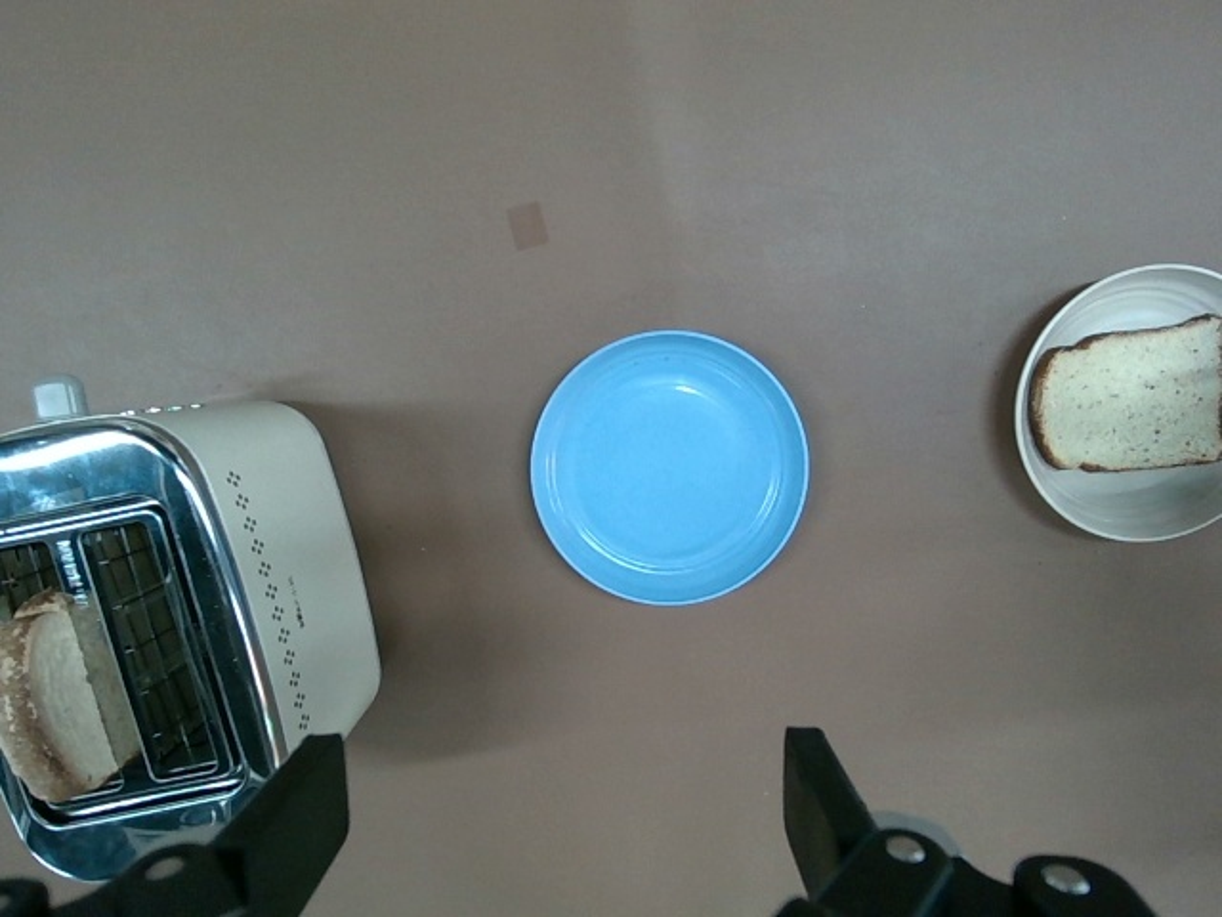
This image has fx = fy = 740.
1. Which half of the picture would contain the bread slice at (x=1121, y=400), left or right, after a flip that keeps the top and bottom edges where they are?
left
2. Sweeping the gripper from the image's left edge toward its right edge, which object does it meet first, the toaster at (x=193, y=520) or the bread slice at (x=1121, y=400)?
the toaster
